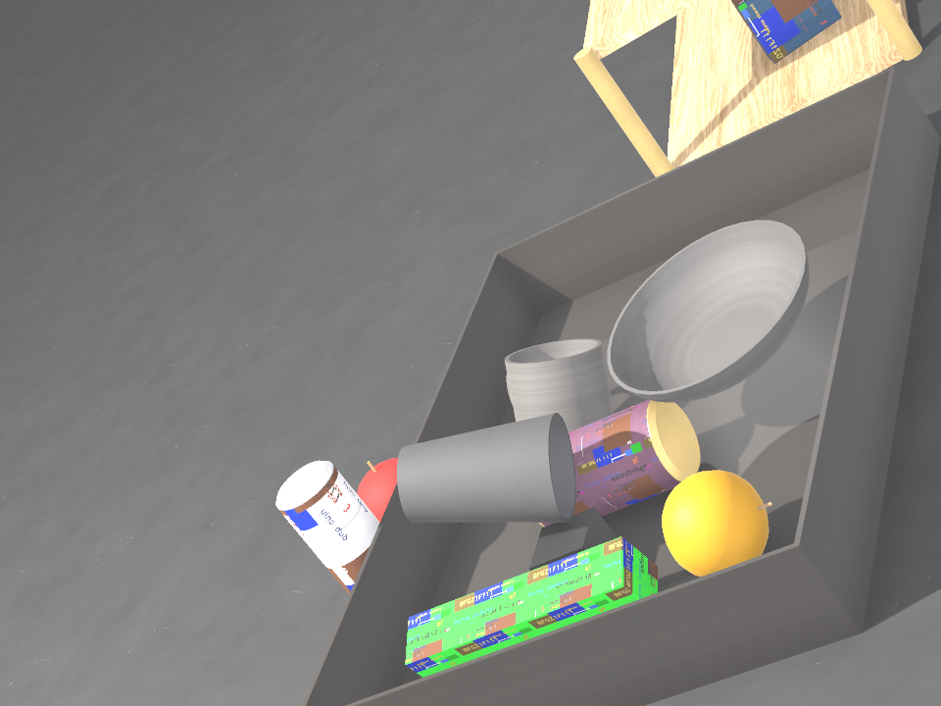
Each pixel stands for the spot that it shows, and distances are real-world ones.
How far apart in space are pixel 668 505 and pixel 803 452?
13.9 centimetres

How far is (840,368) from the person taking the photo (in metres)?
1.538

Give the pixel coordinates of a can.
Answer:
(632, 456)

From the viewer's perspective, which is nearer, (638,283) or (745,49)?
(638,283)

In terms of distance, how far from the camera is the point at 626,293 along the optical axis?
2005 mm

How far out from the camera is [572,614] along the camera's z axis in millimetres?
1569

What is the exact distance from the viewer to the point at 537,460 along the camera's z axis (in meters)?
1.597

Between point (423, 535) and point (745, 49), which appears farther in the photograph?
point (745, 49)

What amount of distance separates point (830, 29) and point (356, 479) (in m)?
0.613

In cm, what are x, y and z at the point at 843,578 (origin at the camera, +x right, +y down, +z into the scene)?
(22.8, 13.7, 142.2)

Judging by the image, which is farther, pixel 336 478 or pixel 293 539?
pixel 293 539

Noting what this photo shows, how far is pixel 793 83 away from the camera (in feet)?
6.962

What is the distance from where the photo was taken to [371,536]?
175.7 centimetres

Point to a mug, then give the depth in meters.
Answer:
(560, 381), 1.741 meters

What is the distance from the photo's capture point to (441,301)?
2.257 meters

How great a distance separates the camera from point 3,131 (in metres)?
4.177

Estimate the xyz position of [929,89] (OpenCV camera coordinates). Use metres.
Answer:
(0.389, -0.223, 1.971)

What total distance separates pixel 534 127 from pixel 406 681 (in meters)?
0.934

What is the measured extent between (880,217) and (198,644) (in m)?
0.687
